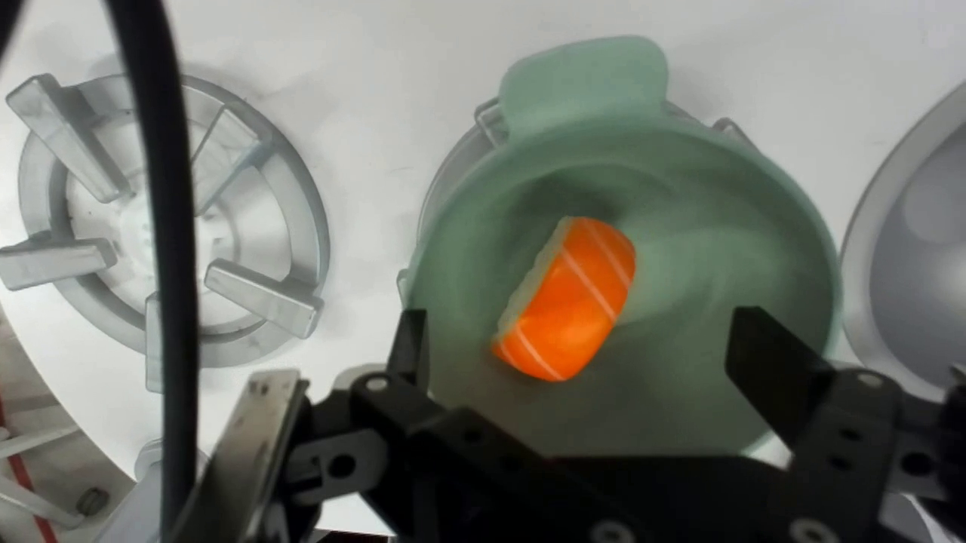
How long is the tab handle near column 585, row 87? No need to be exact. about 38 mm
Jaw opening for the tab handle near column 585, row 87? No need to be exact. about 16 mm
Hey, which is nearer the camera, the sink near column 921, row 249 or the tab handle near column 585, row 87? the tab handle
